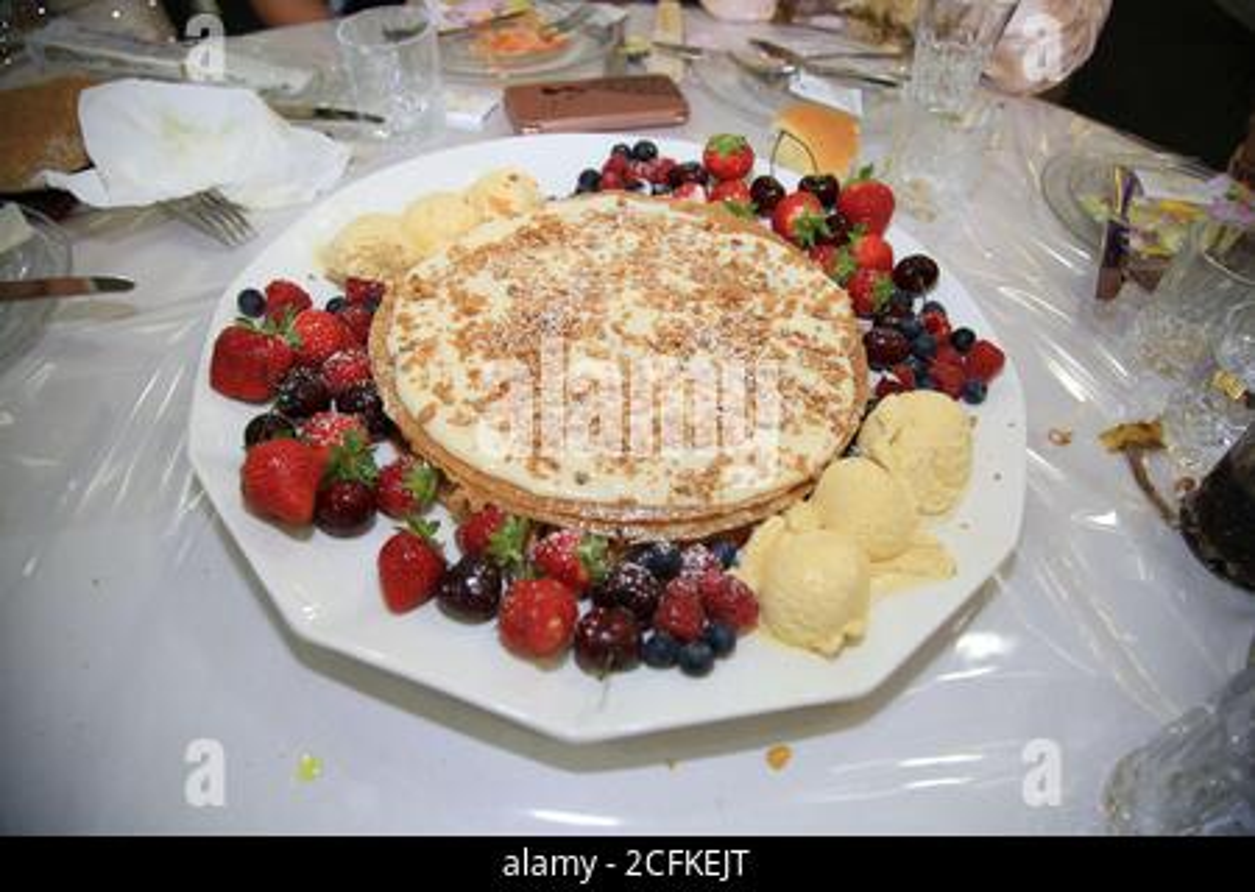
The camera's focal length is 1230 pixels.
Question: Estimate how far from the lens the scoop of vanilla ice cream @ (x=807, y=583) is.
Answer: 512 mm

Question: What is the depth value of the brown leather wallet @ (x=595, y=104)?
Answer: 806 mm

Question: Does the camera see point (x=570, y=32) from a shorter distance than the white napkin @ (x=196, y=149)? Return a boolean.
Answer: False

